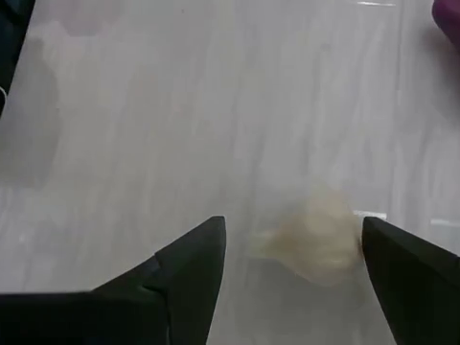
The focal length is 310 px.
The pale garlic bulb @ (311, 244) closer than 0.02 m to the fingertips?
Yes.
